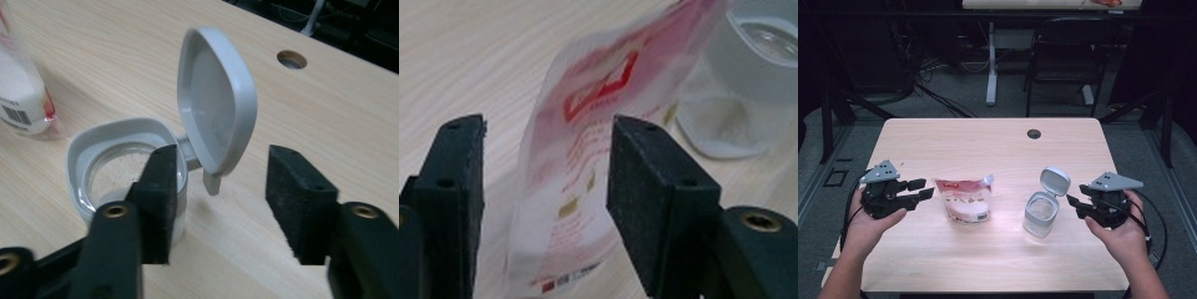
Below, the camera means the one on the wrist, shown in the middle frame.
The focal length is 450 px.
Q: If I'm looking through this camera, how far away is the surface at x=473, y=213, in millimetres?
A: 84 millimetres.
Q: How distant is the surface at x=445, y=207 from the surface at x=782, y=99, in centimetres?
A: 29.6 centimetres.
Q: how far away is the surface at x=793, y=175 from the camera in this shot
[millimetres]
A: 388 millimetres.
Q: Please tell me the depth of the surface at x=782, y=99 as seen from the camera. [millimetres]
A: 327 millimetres.
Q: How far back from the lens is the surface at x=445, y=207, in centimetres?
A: 7.5 centimetres.
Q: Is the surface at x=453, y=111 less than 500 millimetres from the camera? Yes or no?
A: Yes.
